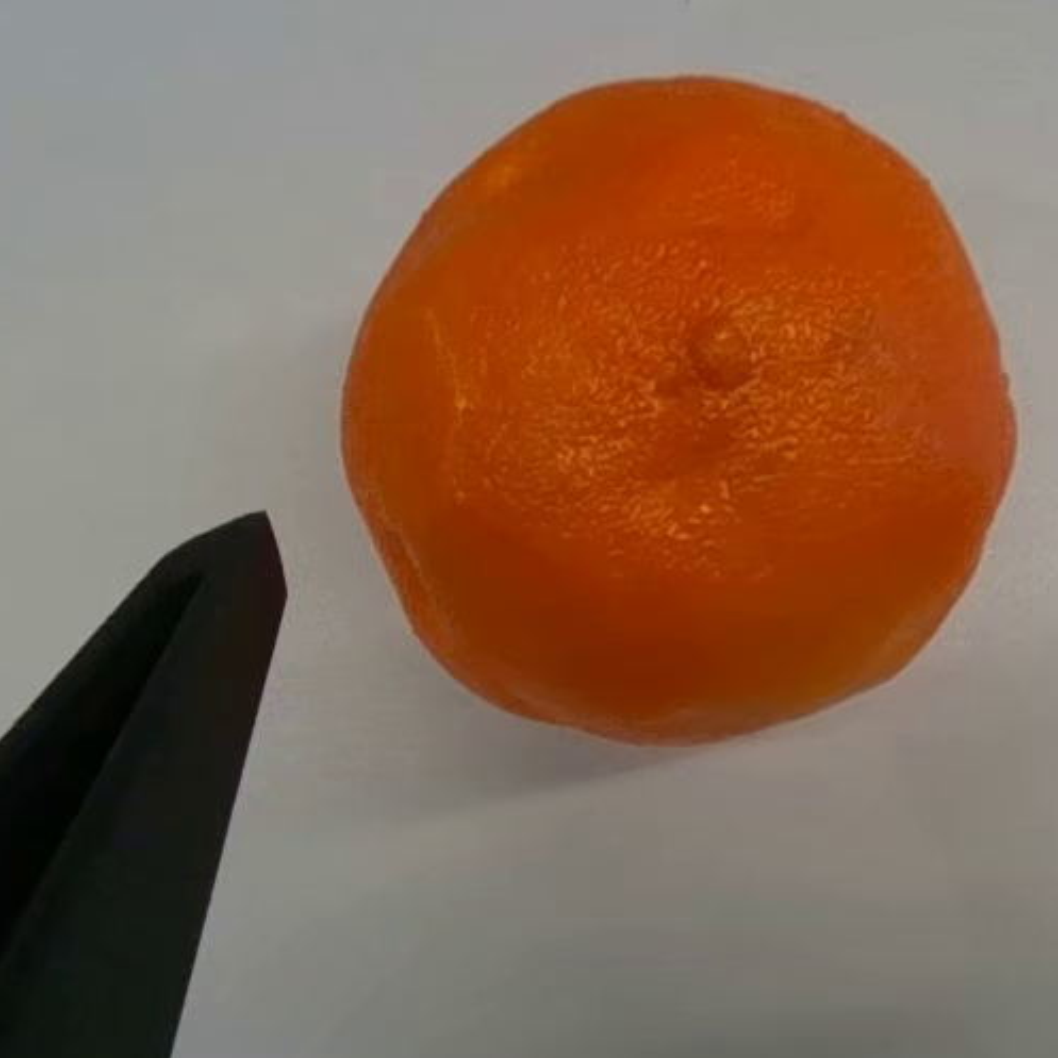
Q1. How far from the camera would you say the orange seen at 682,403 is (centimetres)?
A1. 13.0 centimetres.

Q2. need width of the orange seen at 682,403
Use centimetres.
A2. 6.9 centimetres.

